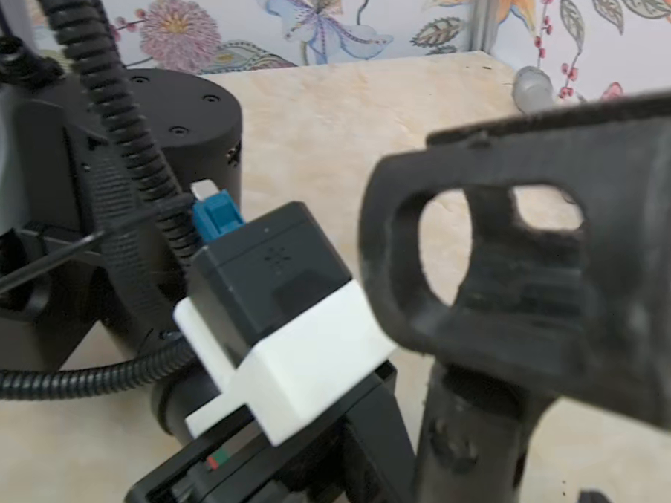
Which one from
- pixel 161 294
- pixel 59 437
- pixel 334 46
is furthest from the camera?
pixel 334 46

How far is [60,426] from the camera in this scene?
29.1 cm

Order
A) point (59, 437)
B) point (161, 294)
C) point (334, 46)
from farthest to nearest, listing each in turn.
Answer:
1. point (334, 46)
2. point (59, 437)
3. point (161, 294)

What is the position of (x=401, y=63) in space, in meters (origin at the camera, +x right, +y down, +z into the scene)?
(0.098, -0.249, 0.701)

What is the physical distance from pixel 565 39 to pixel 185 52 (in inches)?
19.53

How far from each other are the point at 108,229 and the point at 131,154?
0.123 feet

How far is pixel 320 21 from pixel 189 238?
1.996ft

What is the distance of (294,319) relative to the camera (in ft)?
0.41

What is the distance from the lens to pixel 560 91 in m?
0.67

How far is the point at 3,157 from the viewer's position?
0.655 feet

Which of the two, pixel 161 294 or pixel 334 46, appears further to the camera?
pixel 334 46

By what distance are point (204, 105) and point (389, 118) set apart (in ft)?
1.25

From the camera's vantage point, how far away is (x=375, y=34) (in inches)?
28.73

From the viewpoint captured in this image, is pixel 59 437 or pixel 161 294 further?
pixel 59 437

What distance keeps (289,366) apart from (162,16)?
0.62 m

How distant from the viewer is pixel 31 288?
216mm

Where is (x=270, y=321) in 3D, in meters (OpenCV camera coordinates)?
(-0.014, 0.015, 0.125)

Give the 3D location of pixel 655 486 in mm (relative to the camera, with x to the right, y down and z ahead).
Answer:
(171, 118, 240)

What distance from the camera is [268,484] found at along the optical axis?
0.17 meters

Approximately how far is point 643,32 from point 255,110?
0.46 metres

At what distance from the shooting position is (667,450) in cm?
25.3

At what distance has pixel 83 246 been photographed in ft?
0.60
